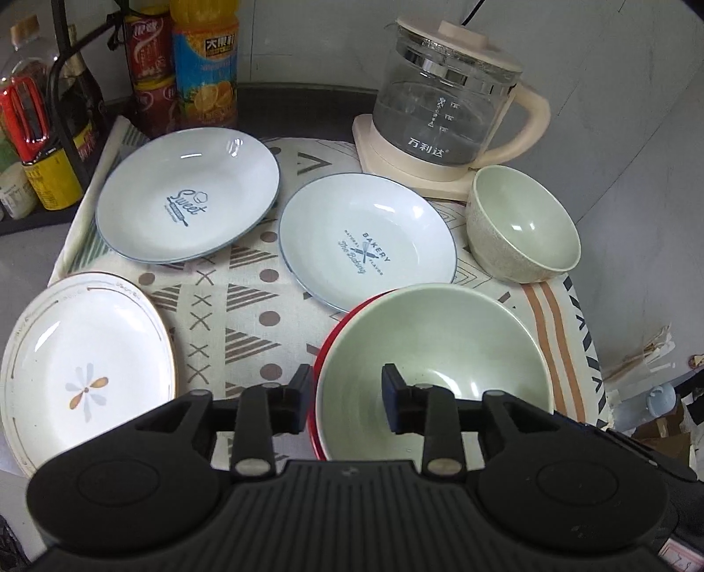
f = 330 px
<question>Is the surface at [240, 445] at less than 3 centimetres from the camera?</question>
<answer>no</answer>
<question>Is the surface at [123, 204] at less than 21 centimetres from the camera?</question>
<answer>no</answer>
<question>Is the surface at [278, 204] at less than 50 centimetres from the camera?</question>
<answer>yes</answer>
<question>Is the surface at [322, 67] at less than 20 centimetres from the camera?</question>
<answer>no</answer>
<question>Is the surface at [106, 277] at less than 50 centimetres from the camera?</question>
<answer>yes</answer>
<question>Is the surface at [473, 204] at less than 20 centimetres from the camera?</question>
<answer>no</answer>
